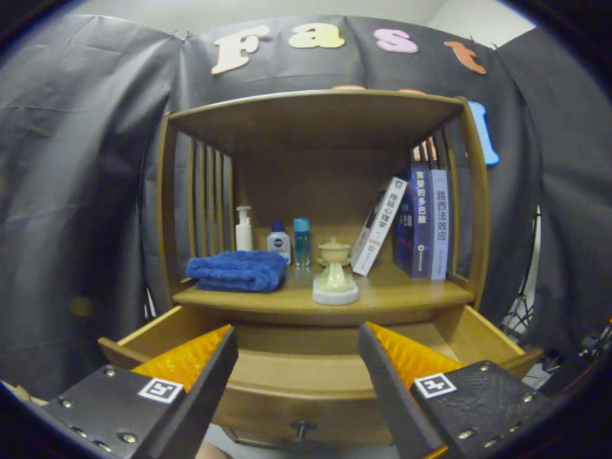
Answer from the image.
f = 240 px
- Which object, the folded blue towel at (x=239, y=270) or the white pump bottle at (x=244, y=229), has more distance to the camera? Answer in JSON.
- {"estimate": "white pump bottle"}
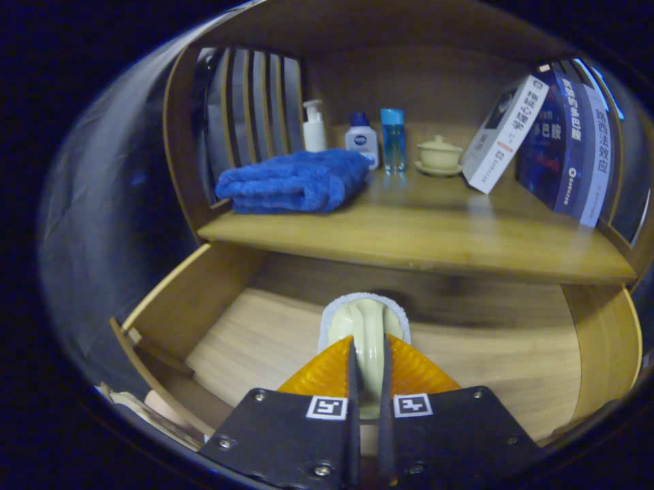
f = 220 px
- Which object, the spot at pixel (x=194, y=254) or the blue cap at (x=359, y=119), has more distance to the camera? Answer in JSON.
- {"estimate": "blue cap at (x=359, y=119)"}
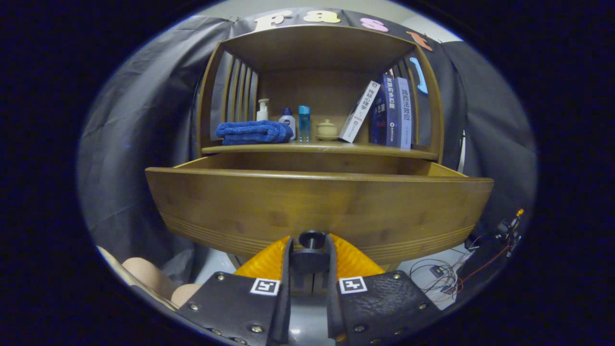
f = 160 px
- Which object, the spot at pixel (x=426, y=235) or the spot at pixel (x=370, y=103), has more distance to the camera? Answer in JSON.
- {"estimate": "spot at pixel (x=370, y=103)"}
